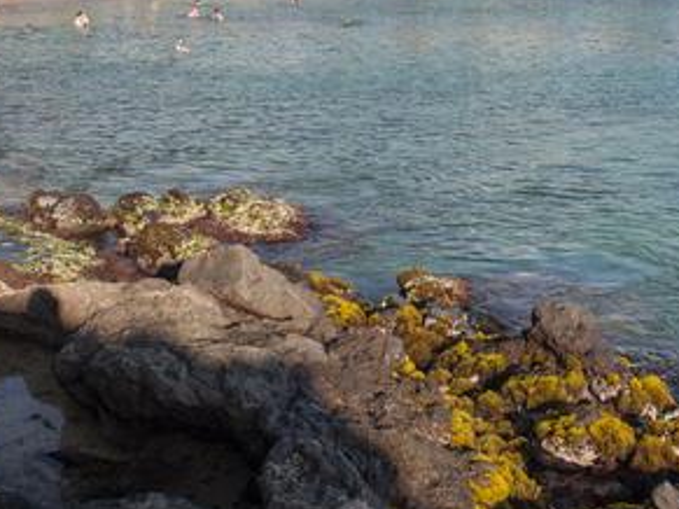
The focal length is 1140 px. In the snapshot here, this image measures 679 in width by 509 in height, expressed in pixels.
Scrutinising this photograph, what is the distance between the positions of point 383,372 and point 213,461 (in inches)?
107

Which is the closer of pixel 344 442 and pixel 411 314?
pixel 344 442

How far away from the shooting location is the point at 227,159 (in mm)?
25427

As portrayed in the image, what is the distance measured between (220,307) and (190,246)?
192 inches

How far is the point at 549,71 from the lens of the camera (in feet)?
136

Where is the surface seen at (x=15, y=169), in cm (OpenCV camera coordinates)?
(-672, -177, 2332)

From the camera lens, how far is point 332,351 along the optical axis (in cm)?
1243

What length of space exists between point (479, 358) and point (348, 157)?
1317 centimetres

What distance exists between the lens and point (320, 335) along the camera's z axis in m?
12.9

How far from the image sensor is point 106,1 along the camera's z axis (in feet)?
199

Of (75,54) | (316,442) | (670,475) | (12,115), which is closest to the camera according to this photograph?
(316,442)

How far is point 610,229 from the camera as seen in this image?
20.8 m

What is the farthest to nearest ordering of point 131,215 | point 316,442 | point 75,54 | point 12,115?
point 75,54 > point 12,115 > point 131,215 > point 316,442

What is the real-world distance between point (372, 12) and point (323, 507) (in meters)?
54.3

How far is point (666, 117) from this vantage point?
3273 cm

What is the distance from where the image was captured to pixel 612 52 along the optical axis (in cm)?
4716

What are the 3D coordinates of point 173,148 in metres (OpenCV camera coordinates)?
(-3.88, -2.49, 26.39)

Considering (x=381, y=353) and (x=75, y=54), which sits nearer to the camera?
(x=381, y=353)

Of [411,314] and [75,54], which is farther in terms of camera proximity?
[75,54]

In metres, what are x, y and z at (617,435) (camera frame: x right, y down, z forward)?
(2.82, 1.83, 11.77)

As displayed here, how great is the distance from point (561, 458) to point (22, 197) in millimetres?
12742

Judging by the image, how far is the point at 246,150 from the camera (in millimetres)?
26447

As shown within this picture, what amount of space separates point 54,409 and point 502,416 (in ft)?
15.4
